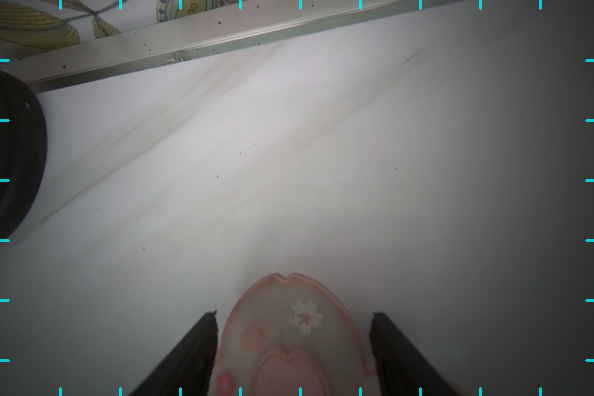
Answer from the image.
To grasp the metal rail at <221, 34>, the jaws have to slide left.
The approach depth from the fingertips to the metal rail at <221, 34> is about 10.6 centimeters.
